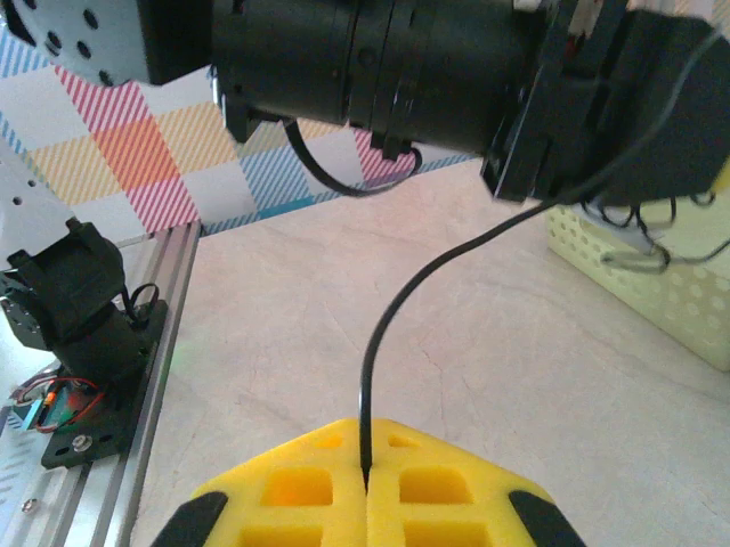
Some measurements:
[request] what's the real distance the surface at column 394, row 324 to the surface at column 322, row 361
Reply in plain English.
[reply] roughly 2.8 inches
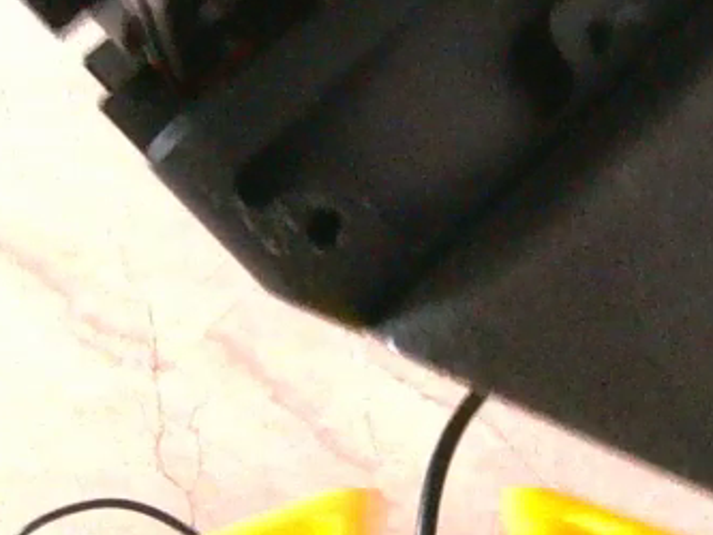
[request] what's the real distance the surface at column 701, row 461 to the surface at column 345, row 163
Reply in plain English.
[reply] roughly 1.3 inches
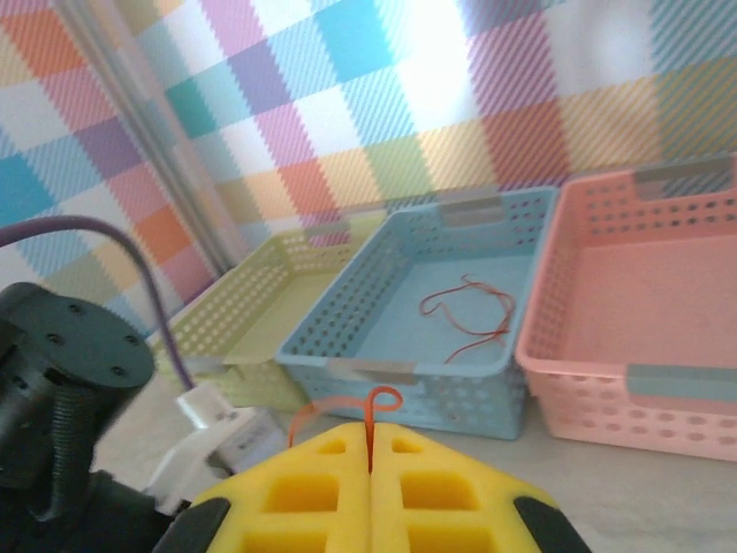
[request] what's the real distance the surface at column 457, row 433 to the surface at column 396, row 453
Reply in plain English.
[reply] roughly 12.2 inches
